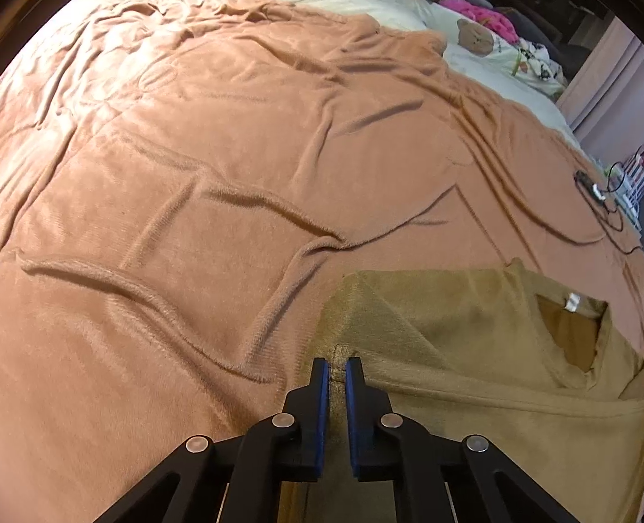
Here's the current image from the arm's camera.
The distance from the camera to the bed near 196,183 comes out to 17.7 cm.
The nearer to the camera, of the spot at 468,297 and the spot at 397,78, is the spot at 468,297.
As far as I can tell, the olive shirt near 468,342 is 15.1 cm from the camera.
Measured in 3D, the distance from the olive shirt near 468,342 to the bed near 196,183 is 20.9 cm.
The Euclidean distance from the spot at 468,297 to the spot at 397,78 measures 32.7 cm.
The estimated depth of the spot at 351,381 from the camera is 9.6 cm.
